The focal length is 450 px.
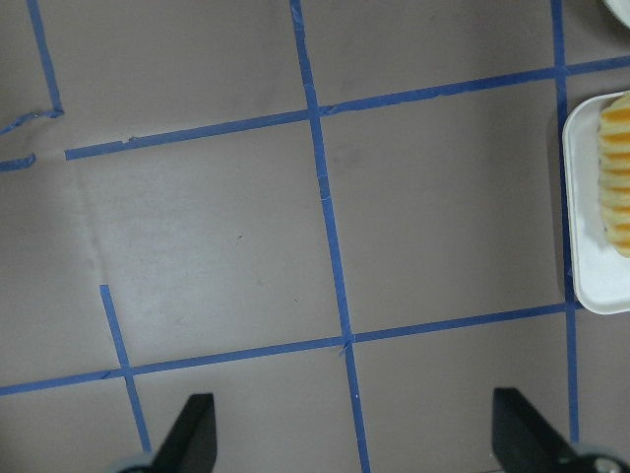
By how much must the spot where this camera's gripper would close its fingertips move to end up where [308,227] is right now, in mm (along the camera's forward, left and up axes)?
(308, 23, 66)

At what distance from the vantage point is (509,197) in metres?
0.46

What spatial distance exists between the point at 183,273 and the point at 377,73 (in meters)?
0.28

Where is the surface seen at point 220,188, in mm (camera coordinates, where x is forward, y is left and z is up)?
(459, 102, 45)

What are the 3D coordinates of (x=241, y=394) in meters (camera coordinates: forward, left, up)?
(0.509, 0.089, -0.180)

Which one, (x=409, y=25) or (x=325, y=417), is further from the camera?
(x=325, y=417)

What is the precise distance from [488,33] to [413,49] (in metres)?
0.07

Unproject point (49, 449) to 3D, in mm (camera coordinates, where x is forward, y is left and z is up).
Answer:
(525, 315, -251)

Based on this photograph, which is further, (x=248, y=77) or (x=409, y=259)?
(x=409, y=259)

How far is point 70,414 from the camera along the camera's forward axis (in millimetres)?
514

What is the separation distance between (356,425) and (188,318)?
0.734 feet

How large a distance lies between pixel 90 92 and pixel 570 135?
0.47 metres

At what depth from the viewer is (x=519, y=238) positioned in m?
0.47

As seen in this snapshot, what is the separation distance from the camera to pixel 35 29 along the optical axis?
428mm

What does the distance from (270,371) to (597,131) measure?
416 millimetres

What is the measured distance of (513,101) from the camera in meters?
0.44

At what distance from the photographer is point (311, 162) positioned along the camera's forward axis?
454 millimetres

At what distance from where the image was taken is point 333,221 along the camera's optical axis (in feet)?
1.53

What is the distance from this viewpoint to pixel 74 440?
52.2 centimetres

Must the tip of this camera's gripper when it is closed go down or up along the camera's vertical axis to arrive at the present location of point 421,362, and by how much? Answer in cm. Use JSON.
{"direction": "down", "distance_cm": 8.1}

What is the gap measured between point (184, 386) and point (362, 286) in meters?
0.23

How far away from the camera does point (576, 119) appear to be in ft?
1.45

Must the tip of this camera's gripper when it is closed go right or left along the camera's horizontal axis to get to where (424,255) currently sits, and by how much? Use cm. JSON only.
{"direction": "right", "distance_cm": 9.7}

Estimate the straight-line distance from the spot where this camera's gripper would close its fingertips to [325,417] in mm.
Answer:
384

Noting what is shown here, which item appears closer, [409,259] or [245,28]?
[245,28]
